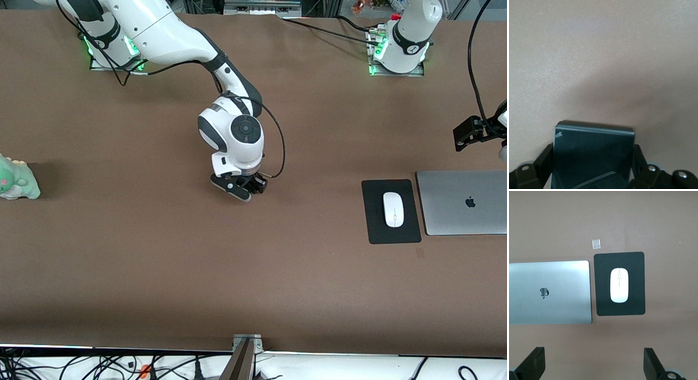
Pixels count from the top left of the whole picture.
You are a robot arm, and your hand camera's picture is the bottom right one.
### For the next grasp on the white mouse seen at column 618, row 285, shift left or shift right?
Right

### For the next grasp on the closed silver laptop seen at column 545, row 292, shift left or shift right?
Left

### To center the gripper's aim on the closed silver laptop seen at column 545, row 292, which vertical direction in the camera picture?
Up

